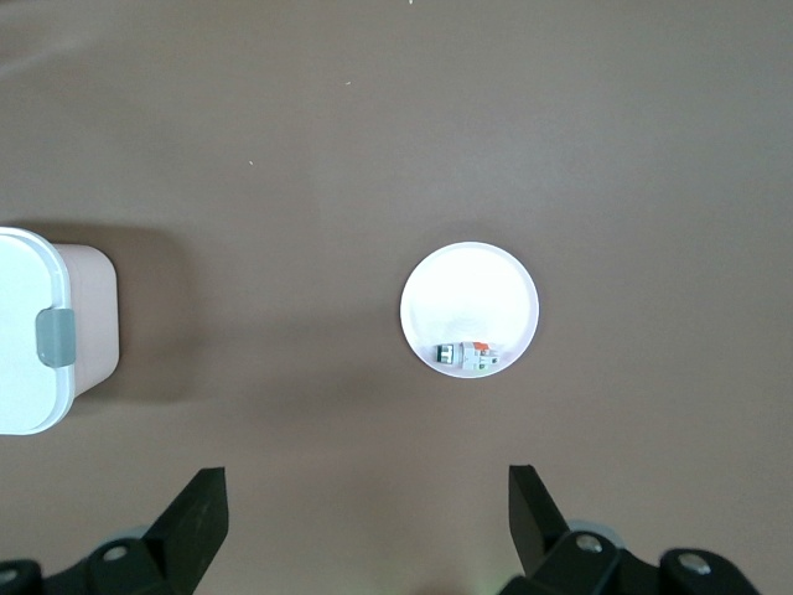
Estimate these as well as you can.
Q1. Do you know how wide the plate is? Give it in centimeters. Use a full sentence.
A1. Width-wise, the plate comes in at 19 centimeters.

